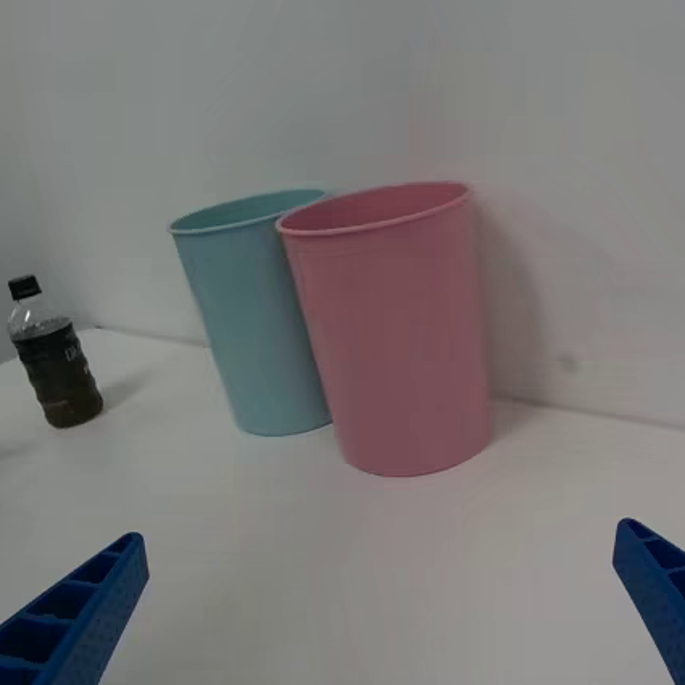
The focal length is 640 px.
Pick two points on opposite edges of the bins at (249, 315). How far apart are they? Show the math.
Real size ≈ 25.6 cm
Opposite edges: (248, 199), (251, 435)
Size in pixels = sqrt((251 - 248)^2 + (435 - 199)^2) = 236 px
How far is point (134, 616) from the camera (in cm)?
44.7
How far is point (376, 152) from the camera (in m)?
0.60
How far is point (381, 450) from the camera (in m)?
0.54
